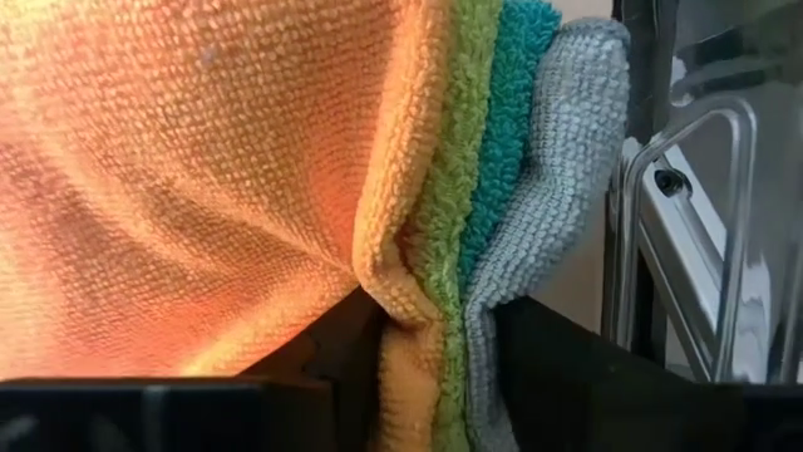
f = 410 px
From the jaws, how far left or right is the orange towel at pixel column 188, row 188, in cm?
5.8 left
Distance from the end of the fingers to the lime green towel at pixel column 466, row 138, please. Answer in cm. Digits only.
4.8
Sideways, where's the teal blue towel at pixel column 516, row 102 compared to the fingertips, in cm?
1.3 right
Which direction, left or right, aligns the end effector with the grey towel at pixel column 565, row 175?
right
